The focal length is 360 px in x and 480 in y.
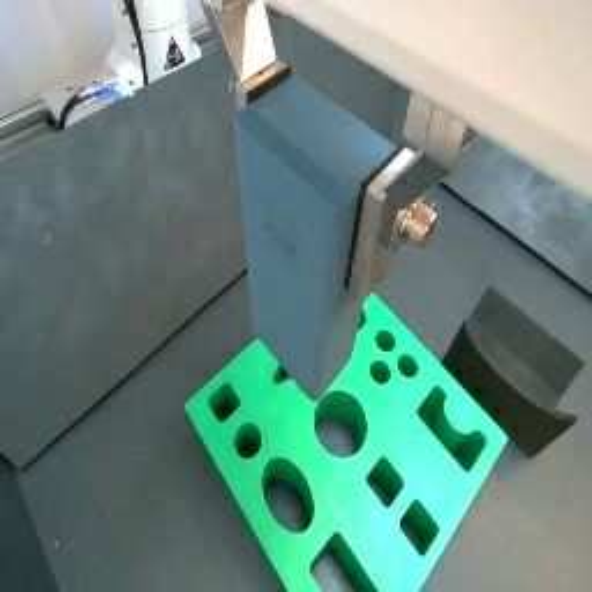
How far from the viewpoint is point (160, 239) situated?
1.397ft

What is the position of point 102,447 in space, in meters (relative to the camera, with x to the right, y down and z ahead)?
(-0.199, 0.120, 0.385)

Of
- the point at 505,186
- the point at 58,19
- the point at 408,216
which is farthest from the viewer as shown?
the point at 58,19

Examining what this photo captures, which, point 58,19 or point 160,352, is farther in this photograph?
point 58,19

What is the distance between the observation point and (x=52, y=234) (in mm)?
340

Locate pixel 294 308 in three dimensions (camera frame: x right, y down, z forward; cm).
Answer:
(0.3, 0.3, 15.8)

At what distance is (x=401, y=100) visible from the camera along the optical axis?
25.77 inches

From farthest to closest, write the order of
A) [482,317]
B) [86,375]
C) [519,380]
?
1. [482,317]
2. [519,380]
3. [86,375]

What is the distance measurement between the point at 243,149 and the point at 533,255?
559 mm

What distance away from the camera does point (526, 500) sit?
0.373 meters

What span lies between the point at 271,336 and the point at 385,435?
20.6 cm

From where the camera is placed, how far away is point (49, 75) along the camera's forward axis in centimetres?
66.6

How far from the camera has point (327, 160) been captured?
0.388 feet

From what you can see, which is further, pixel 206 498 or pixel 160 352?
pixel 160 352

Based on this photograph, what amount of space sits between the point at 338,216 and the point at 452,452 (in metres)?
0.346

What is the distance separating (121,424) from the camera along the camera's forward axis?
39.7 cm

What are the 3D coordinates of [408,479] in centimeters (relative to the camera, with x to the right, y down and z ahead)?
(11.0, 12.5, 33.1)

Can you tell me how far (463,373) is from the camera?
41.4 centimetres

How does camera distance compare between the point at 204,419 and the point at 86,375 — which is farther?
the point at 86,375

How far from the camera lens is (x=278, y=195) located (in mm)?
128

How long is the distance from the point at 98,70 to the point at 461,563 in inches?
30.84

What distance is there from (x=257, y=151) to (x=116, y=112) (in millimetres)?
295

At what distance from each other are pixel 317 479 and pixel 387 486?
8.1 centimetres
